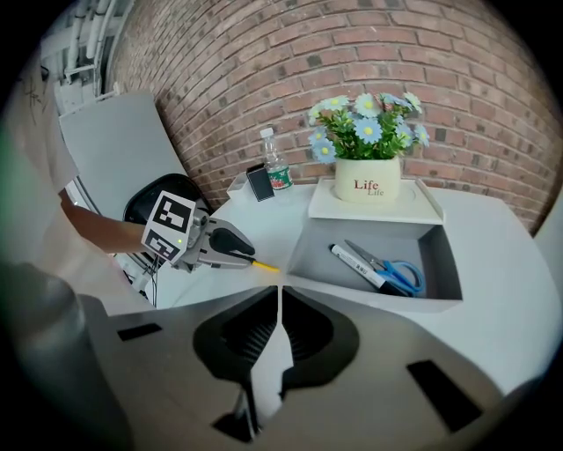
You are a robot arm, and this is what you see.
The grey box seen at column 369, row 296 has a depth from the camera of 12.9 cm.
The estimated depth of the flower pot seen at column 369, row 181 from the camera is 18.9 cm.
Measured in 3D, the distance from the spot at column 231, row 170 to the grey box seen at column 369, row 296 is 71.1 cm.
The segment joining the flower pot seen at column 369, row 181 and the marker seen at column 361, row 266 has a length of 13.6 cm.
Comparing the marker seen at column 361, row 266 and the spot at column 231, row 170, the more distant object is the spot at column 231, row 170.
The spot at column 218, row 162 has a depth from the camera of 61.9 cm.
Depth comparison of the white lid seen at column 375, row 211 and the spot at column 176, row 169: the farther is the spot at column 176, row 169.
